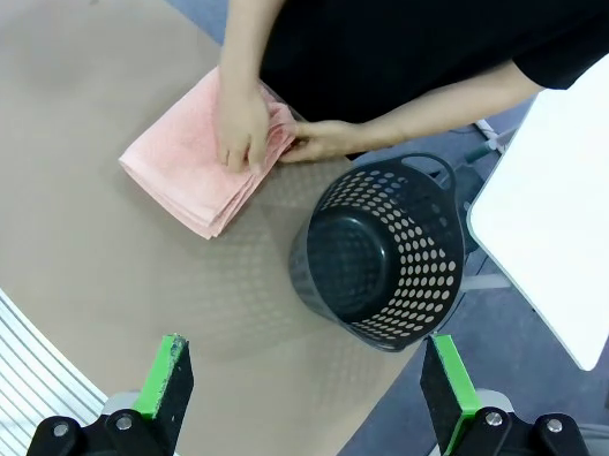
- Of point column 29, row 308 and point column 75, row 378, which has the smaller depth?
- point column 29, row 308
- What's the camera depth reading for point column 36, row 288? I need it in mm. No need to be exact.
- approximately 589 mm
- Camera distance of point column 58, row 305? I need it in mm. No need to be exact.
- approximately 595 mm
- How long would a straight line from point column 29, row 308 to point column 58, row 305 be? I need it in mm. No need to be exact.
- approximately 55 mm
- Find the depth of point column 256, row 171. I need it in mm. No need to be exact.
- approximately 661 mm
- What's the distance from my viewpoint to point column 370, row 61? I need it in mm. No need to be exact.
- approximately 616 mm
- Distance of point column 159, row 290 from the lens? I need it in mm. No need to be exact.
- approximately 648 mm
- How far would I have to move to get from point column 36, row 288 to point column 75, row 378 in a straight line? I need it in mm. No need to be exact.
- approximately 230 mm
